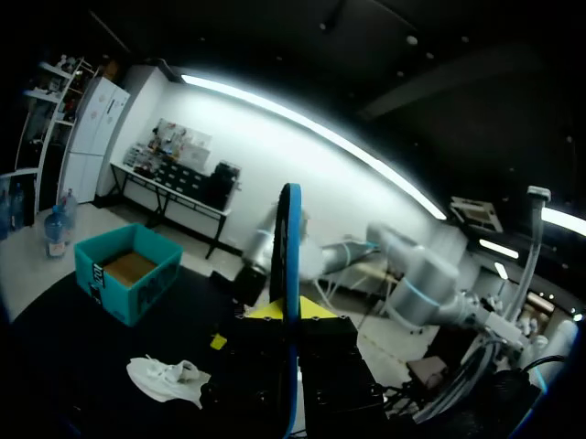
sensor-to-point 155,155 distance:
2.54 metres.
point 417,234 rearward offset from point 197,148:
1.44 metres.
d(point 398,170, point 242,187):
2.66 metres.
point 262,207 camera depth:
3.12 metres.
point 197,148 ↔ point 389,173 distance:
3.16 metres.
